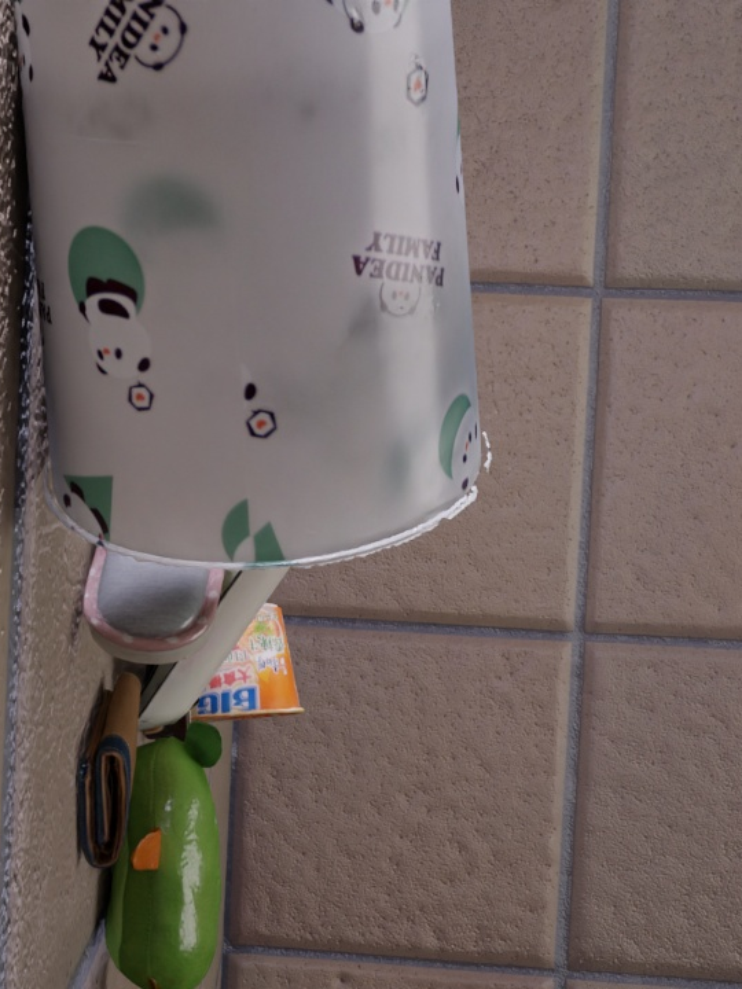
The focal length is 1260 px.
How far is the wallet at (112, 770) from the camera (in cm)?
86.5
